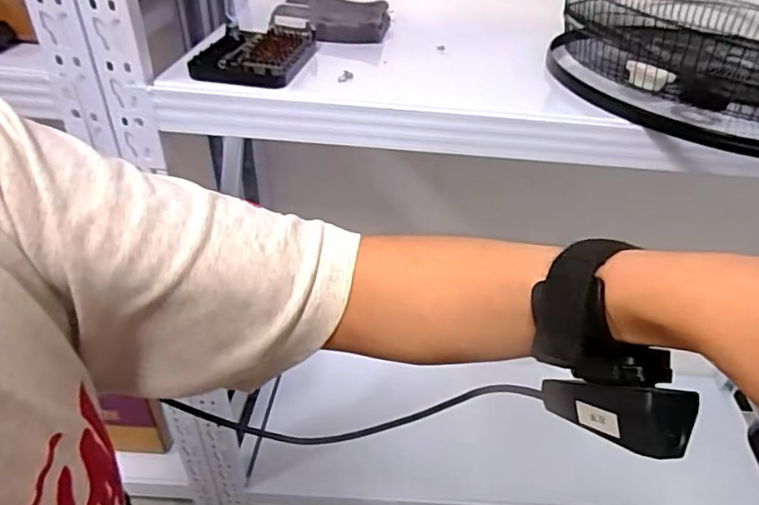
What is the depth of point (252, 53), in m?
0.660
